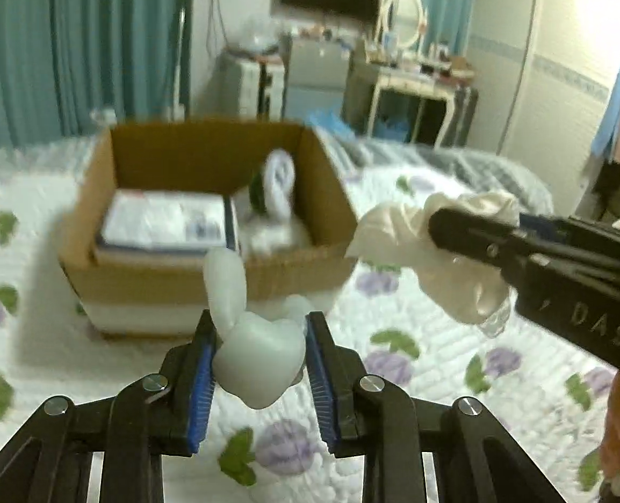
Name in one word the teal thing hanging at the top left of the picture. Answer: curtain
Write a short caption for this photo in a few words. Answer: Gripper holding a pale object over a bed
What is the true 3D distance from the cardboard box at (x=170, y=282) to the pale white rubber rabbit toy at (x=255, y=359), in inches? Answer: 4.5
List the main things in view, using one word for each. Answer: gripper, box, bed, curtain, table, mirror, cloth
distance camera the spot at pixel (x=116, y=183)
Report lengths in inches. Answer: 11.7
